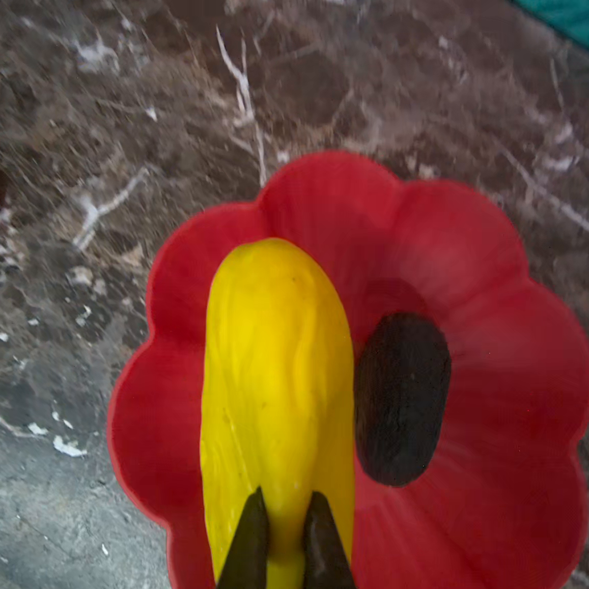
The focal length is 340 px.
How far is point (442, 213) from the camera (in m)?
0.205
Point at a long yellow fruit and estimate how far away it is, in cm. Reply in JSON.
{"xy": [277, 395], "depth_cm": 8.8}
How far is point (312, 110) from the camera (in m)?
0.263
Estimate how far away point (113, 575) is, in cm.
20.3
